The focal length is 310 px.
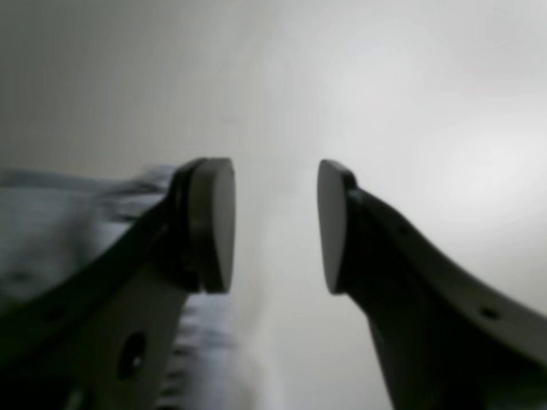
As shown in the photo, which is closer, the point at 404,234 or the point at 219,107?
the point at 404,234

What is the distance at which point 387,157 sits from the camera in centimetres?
28.0

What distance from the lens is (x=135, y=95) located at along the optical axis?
0.282 metres

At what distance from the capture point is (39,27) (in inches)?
11.48

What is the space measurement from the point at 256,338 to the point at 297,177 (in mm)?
138

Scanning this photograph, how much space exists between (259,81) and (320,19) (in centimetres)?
9.0

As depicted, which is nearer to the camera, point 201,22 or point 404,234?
point 404,234

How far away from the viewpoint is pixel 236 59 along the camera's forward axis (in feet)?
0.961

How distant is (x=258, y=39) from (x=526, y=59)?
26.2 cm

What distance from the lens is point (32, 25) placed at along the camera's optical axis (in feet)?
0.957

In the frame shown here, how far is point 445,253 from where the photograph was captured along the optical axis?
266 millimetres

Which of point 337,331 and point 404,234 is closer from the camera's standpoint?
point 404,234

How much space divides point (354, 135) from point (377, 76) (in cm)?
6.4

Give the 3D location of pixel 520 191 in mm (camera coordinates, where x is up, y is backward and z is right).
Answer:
(13, -277, 222)

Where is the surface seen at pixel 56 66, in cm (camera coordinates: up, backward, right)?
(12.7, -28.4, -19.8)

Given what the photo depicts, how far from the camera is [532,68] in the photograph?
0.299m

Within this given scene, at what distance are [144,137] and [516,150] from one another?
0.337 m

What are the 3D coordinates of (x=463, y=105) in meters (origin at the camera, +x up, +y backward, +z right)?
(0.093, -0.290, 0.178)

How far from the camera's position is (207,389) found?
0.790ft

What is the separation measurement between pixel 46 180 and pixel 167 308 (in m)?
0.247

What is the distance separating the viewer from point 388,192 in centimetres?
27.4
